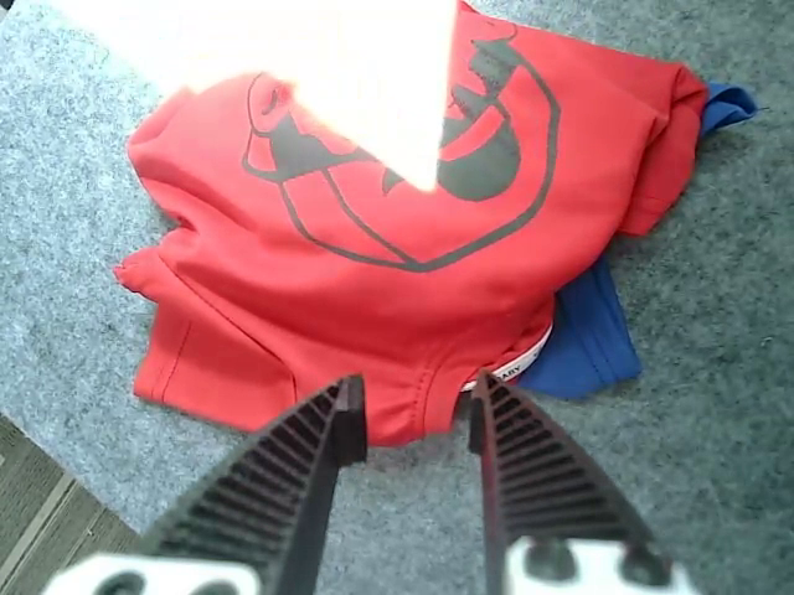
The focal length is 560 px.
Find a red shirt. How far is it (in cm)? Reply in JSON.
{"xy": [307, 269], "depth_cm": 22.4}
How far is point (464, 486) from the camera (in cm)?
26.9
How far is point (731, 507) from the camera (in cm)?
25.0
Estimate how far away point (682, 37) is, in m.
0.261
